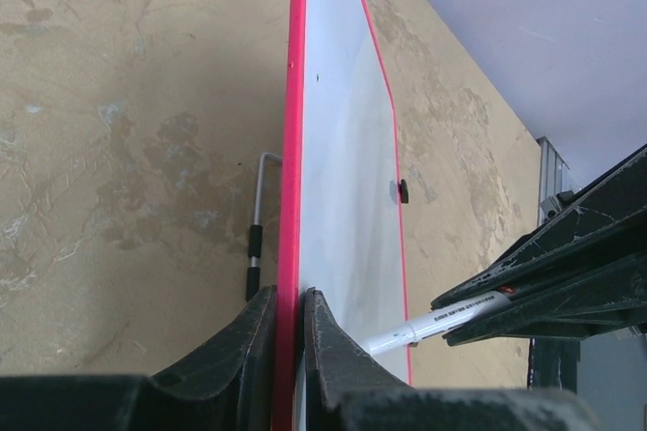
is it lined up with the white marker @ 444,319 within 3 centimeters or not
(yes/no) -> no
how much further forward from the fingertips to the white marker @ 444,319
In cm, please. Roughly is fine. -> 1 centimeter
